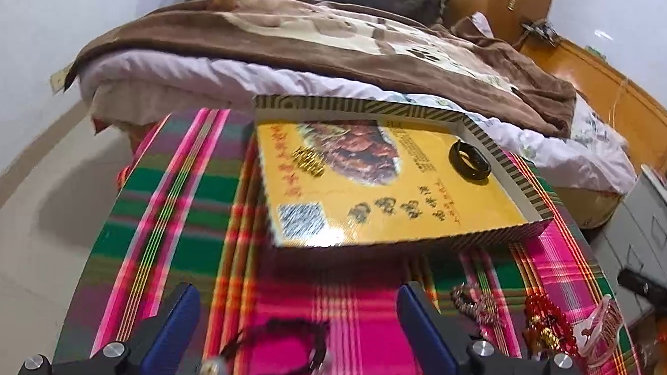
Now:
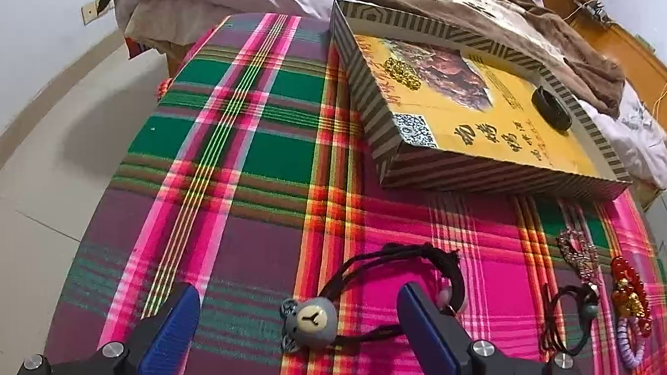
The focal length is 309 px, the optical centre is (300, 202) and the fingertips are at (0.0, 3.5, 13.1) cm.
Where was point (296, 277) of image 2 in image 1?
[204, 344]
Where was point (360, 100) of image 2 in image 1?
[264, 196]
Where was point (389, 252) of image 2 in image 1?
[272, 324]
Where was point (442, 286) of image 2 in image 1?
[311, 350]
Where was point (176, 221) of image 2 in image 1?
[125, 309]
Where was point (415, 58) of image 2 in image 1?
[326, 140]
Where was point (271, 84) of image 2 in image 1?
[195, 188]
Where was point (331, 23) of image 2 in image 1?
[252, 118]
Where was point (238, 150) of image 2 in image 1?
[167, 251]
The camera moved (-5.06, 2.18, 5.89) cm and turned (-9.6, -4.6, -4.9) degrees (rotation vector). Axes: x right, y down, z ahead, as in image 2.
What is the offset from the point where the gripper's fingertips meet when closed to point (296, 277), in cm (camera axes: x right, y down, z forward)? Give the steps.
Same point in image 1: (204, 344)
Lens distortion: too large to triangulate
Estimated depth ≈ 13.3 cm
Right of the camera = (x - centre x) * depth / focal length = (296 - 300) * 13.3 / 309 = -0.2 cm
Down from the camera = (y - centre y) * depth / focal length = (277 - 202) * 13.3 / 309 = 3.2 cm
From the fingertips = (right, down, depth) - fingertips = (-0.2, 3.2, 13.3) - (0.0, 3.5, 13.1) = (-0.2, -0.3, 0.2) cm
If I closed now, would that point be between the fingertips? yes
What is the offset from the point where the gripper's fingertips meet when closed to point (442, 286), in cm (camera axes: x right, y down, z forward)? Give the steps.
Same point in image 1: (311, 350)
Lens distortion: too large to triangulate
Estimated depth ≈ 13.8 cm
Right of the camera ≈ 7.1 cm
Down from the camera ≈ 4.2 cm
From the fingertips = (right, down, depth) - fingertips = (7.1, 4.2, 13.8) - (0.0, 3.5, 13.1) = (7.1, 0.7, 0.7) cm
If I closed now, would that point be between the fingertips? no
